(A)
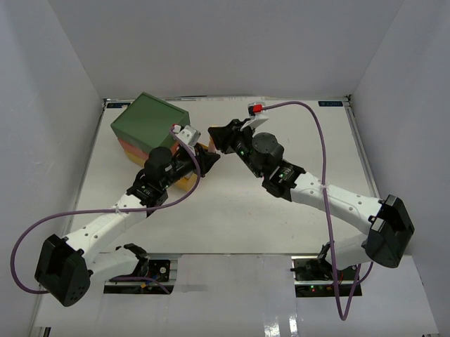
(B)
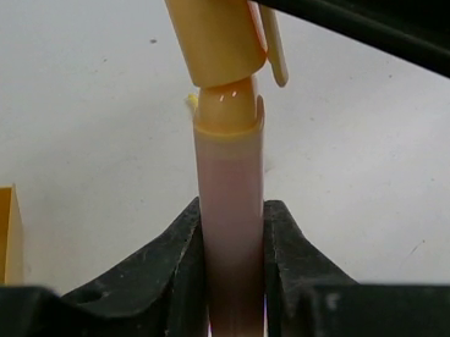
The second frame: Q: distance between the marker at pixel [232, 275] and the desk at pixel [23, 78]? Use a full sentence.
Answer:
The distance separating the marker at pixel [232, 275] and the desk at pixel [23, 78] is roughly 39.2 centimetres.
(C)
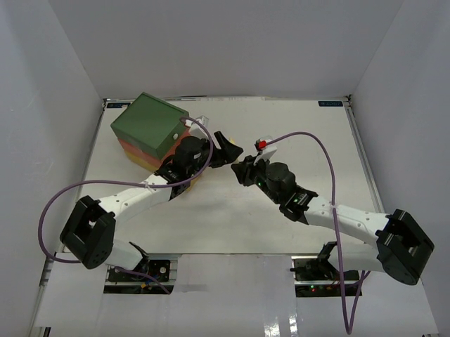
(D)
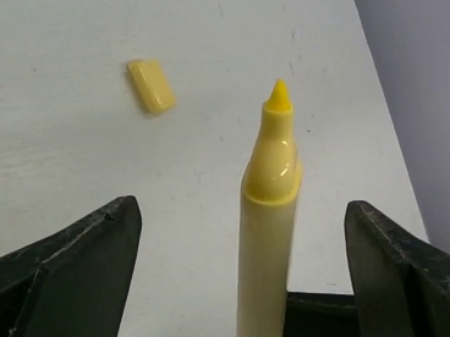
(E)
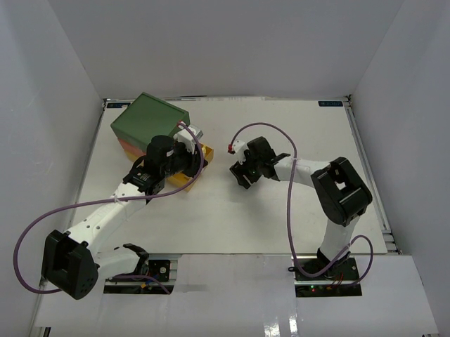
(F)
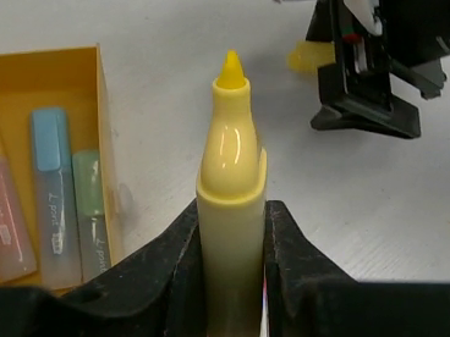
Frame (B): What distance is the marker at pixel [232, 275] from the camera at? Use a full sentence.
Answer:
The range from the camera to the marker at pixel [232, 275] is 10.9 centimetres.
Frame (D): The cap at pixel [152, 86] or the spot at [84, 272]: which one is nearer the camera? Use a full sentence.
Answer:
Between the cap at pixel [152, 86] and the spot at [84, 272], the lens is nearest to the spot at [84, 272].
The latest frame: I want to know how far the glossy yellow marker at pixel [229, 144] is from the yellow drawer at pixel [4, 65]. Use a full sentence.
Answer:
Measured in 3D, the distance from the glossy yellow marker at pixel [229, 144] to the yellow drawer at pixel [4, 65] is 24.3 centimetres.
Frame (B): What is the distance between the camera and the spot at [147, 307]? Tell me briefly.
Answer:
The spot at [147, 307] is at a depth of 6.5 centimetres.
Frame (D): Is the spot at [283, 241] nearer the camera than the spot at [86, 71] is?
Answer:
yes
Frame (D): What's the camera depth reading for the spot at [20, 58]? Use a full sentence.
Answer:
Along the camera's viewing axis, the spot at [20, 58] is 31.8 centimetres out.
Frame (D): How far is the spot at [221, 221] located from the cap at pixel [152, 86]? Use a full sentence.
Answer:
The segment joining the spot at [221, 221] and the cap at pixel [152, 86] has a length of 12.6 centimetres.
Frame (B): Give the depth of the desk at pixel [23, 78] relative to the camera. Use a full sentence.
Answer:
The distance from the camera to the desk at pixel [23, 78] is 44.0 centimetres.
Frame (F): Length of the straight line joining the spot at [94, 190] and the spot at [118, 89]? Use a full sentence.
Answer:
As the crow flies, the spot at [94, 190] to the spot at [118, 89] is 8.0 centimetres.
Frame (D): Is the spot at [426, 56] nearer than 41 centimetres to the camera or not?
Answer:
no
